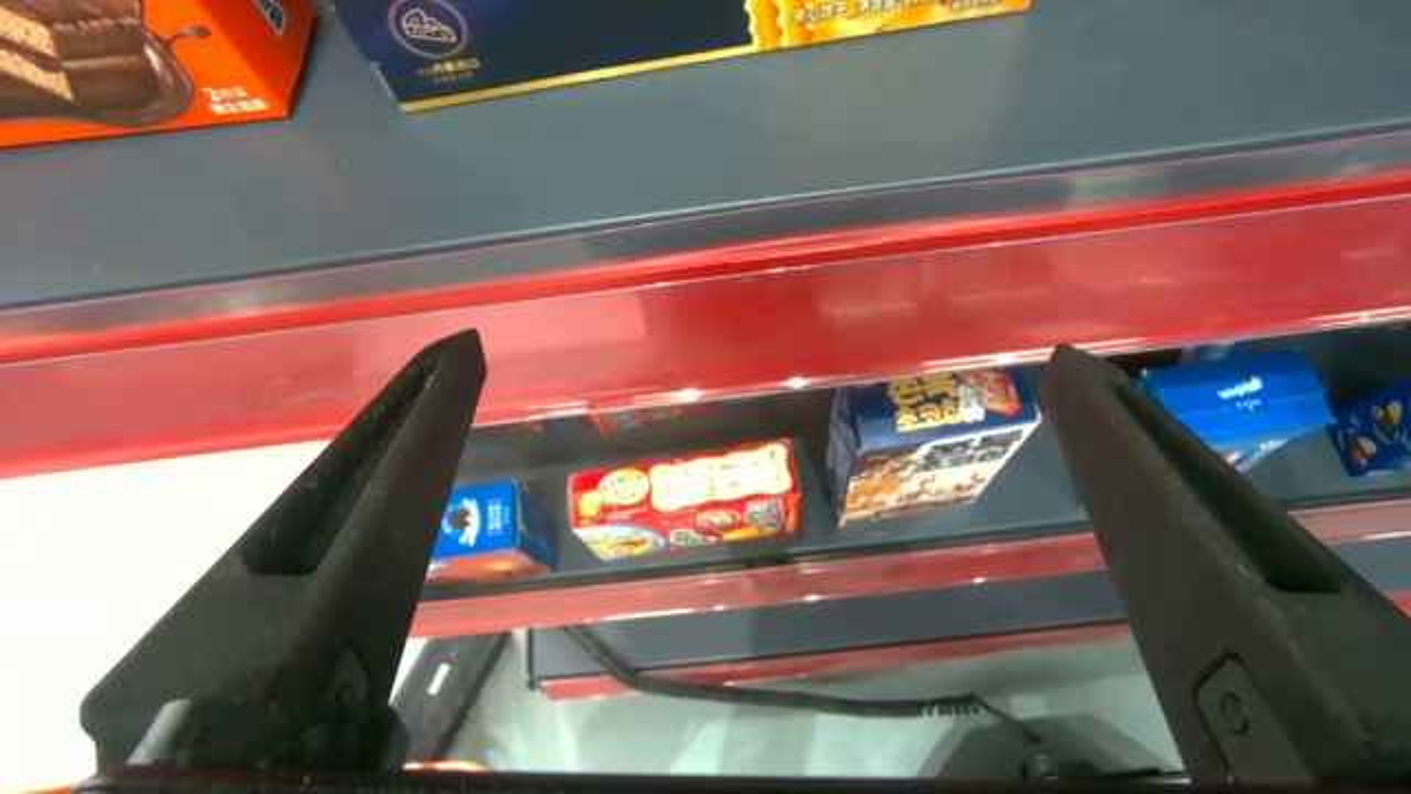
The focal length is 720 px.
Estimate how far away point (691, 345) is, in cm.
17.0
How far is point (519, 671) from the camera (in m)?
0.924
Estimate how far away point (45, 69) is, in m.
0.162
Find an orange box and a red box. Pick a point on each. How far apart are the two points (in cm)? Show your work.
Orange box: pixel (120, 67), depth ~ 16.2 cm
Red box: pixel (713, 497), depth ~ 44.8 cm
Offset in the image plane ~ 19.3 cm
Depth offset = 44.8 - 16.2 = 28.6 cm
Distance = sqrt(offset in the image plane**2 + depth offset**2) = sqrt(19.3**2 + 28.6**2) = 34.5 cm
